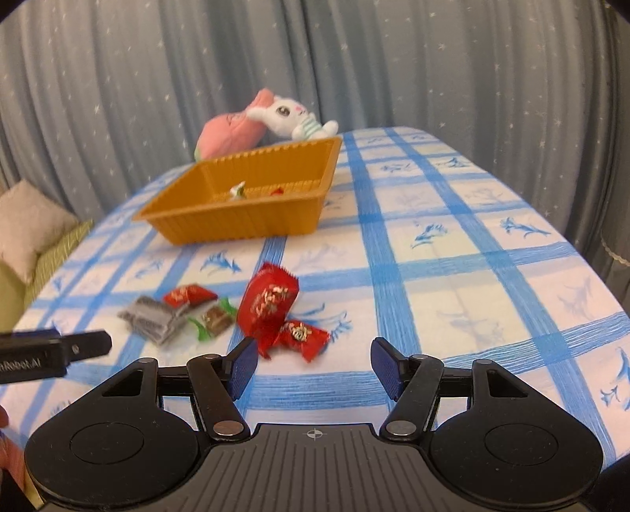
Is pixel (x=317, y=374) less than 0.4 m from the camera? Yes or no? Yes.
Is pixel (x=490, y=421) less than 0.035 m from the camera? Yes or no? No.
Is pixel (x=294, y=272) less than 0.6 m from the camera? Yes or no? Yes.
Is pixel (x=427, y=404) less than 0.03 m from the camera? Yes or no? No.
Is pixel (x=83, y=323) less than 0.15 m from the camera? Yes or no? No.
